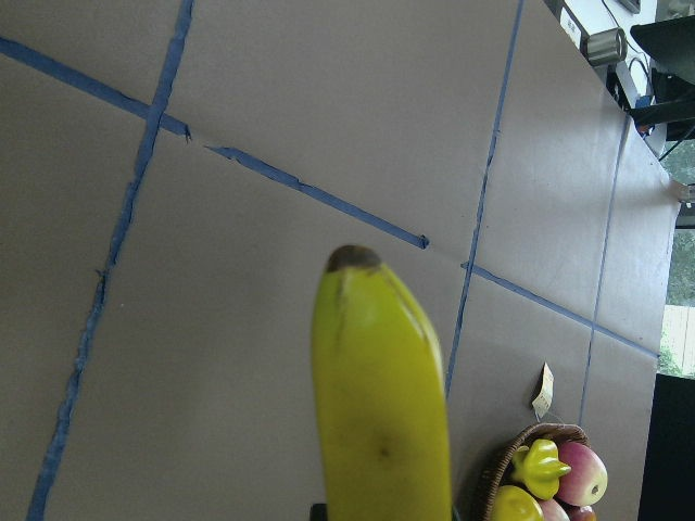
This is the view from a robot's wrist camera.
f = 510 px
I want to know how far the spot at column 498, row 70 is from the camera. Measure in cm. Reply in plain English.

Depth: 63.0 cm.

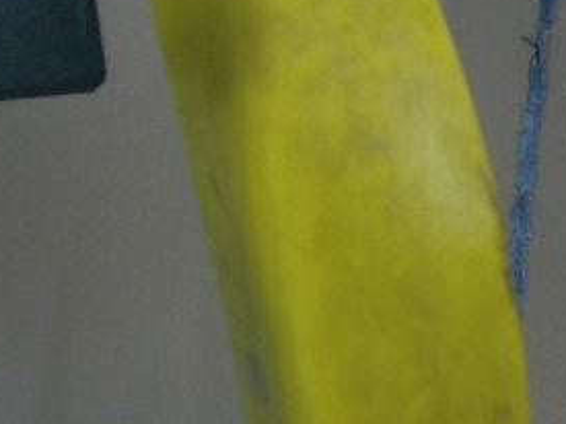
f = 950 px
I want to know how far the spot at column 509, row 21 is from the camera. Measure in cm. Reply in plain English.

Depth: 37.9 cm.

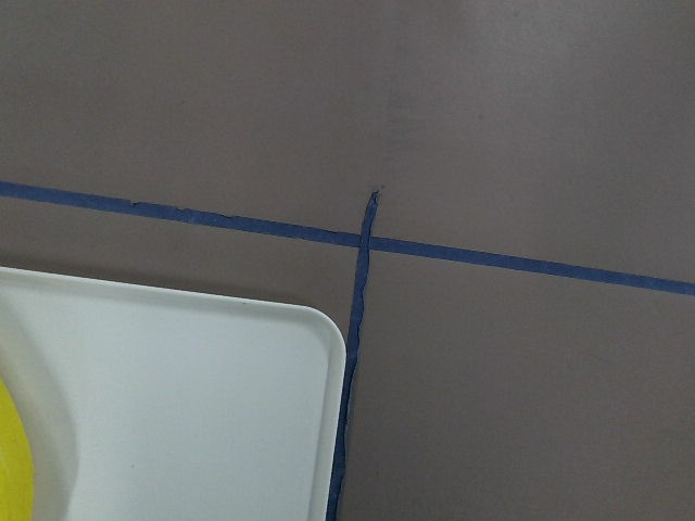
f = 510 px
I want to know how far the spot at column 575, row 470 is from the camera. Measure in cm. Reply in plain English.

Depth: 38.4 cm.

